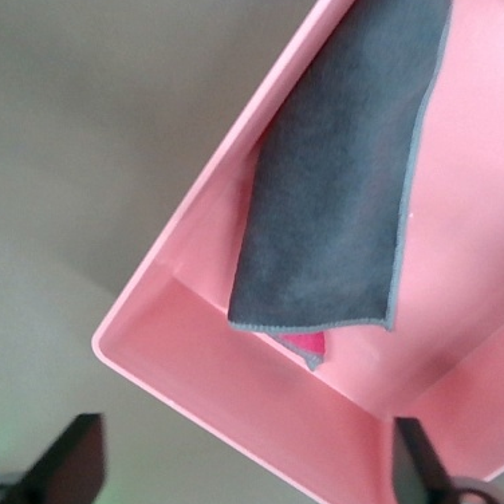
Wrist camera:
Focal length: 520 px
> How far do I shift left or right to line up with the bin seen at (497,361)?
6.1 inches to the right to line up with the bin seen at (497,361).
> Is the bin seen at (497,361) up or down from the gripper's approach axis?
To aim directly at the bin seen at (497,361), the end effector must shift, in its own frame, down.
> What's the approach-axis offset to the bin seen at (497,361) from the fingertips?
7.1 inches more.
